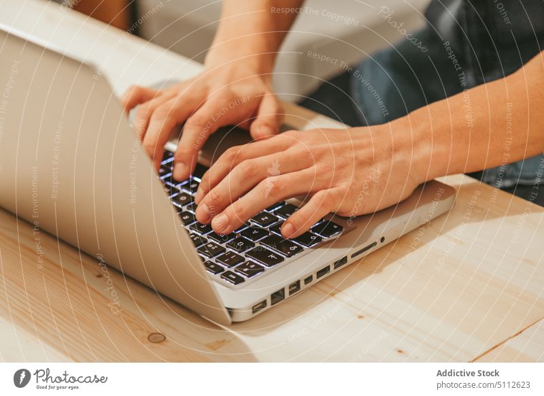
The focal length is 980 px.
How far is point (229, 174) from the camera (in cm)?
81.4
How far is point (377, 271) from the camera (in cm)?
76.3
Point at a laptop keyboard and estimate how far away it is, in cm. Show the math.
Location: (245, 239)
Opposite edges: (158, 175), (301, 254)
Size in pixels = sqrt((301 - 158)^2 + (254 - 175)^2) = 163 px
True size: about 12.7 cm
Depth = focal length * true size / size in pixels = 980 * 12.7 / 163 = 76.4 cm
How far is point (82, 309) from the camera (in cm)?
71.9
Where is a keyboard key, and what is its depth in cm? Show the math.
Location: (281, 245)
Opposite edges: (262, 239), (301, 251)
Size in pixels = sqrt((301 - 262)^2 + (251 - 239)^2) = 41 px
True size: about 3.1 cm
Depth = focal length * true size / size in pixels = 980 * 3.1 / 41 = 74.1 cm
